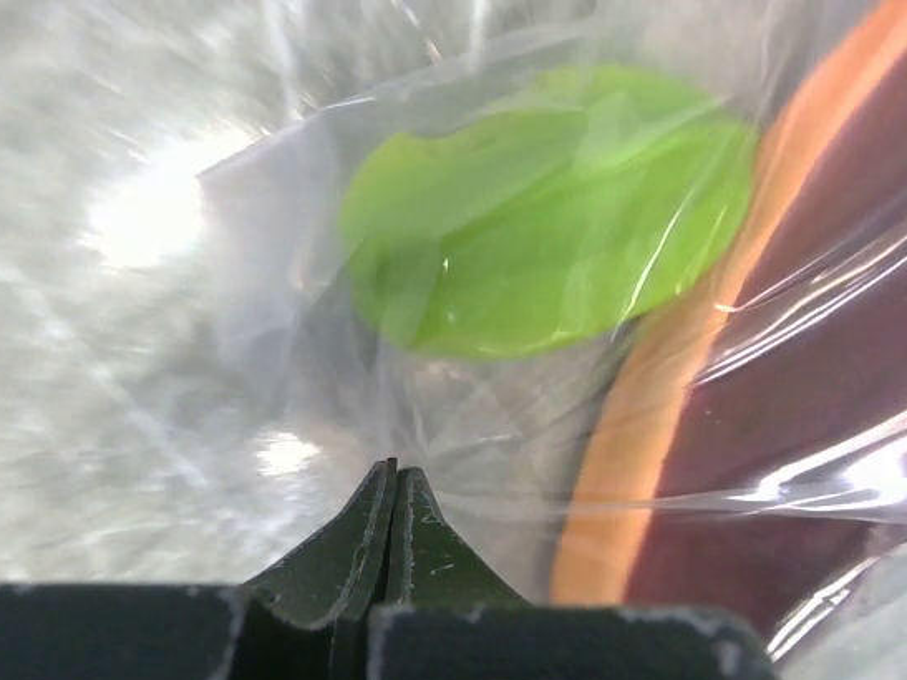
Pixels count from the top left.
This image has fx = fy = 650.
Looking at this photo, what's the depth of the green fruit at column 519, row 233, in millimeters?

162 millimeters

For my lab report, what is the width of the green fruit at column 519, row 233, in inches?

2.5 inches

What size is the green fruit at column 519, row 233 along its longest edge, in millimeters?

116 millimeters

